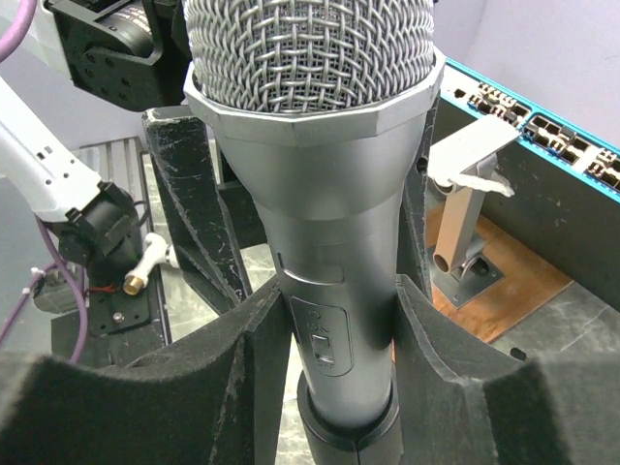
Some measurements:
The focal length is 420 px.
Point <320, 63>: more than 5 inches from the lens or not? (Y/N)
N
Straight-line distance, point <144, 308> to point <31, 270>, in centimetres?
18.7 centimetres
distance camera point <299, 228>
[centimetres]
9.6 centimetres
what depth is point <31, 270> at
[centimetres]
62.8 centimetres
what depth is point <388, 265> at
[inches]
4.4 inches
